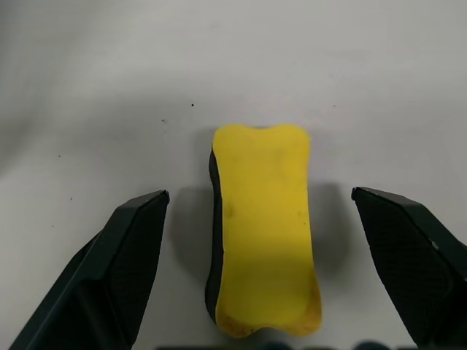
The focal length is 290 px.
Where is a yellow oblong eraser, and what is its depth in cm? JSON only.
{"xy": [261, 284], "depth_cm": 9.0}
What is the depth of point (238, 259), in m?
0.09
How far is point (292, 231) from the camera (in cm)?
9.7
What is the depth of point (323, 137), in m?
0.13
